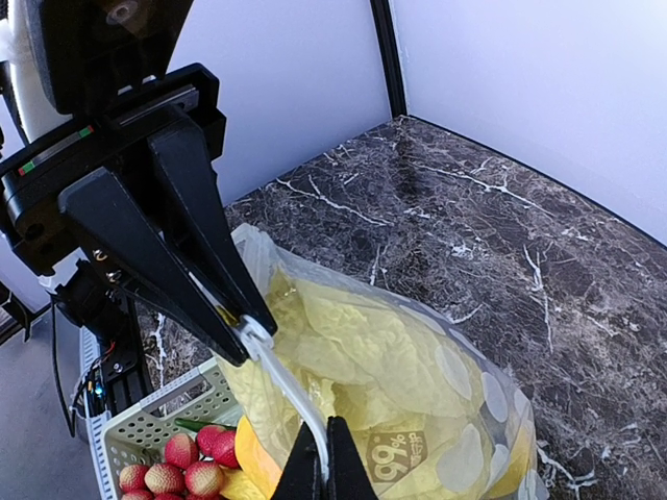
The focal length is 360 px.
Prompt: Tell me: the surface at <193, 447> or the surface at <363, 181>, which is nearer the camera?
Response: The surface at <193, 447>

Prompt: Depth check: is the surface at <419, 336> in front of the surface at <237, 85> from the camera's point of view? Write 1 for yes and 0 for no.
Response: 1

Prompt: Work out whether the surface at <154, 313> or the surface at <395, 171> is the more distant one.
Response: The surface at <395, 171>

